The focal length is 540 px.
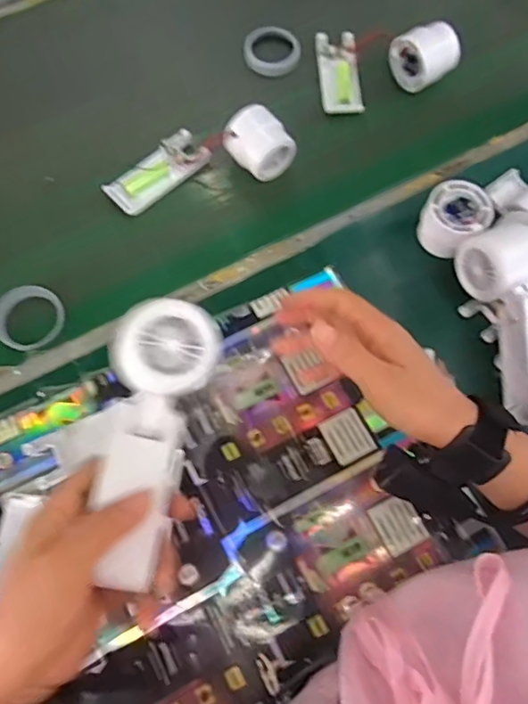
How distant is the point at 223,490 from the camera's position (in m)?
0.44

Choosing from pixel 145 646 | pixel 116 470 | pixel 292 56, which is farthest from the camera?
pixel 292 56

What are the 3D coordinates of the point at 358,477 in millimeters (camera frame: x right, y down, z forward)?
(77, 103, 441)

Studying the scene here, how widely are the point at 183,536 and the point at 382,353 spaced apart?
0.22 m

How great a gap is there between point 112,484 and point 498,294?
33.9cm

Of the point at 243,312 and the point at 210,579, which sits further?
the point at 243,312

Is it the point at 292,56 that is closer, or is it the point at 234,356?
the point at 234,356

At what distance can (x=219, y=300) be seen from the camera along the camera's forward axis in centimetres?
50.1

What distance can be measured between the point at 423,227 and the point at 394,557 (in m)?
0.29

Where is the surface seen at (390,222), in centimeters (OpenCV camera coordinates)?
(12.0, -12.3, 51.0)

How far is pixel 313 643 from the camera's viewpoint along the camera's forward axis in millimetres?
401

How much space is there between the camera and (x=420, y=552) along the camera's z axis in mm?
421

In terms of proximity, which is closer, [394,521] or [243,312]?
[394,521]

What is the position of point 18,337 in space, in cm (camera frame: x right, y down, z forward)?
(-22.2, -1.3, 48.6)

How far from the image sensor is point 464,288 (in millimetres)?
477

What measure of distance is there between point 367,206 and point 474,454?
28.5 cm

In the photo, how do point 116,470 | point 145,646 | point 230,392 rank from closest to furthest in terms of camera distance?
point 116,470 → point 145,646 → point 230,392

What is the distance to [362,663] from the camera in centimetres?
28.6

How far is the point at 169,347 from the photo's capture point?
0.32 meters

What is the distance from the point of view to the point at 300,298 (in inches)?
15.23

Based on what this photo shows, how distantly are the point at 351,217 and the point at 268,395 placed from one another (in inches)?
7.90

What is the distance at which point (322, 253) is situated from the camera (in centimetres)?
50.9

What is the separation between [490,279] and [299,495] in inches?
9.34
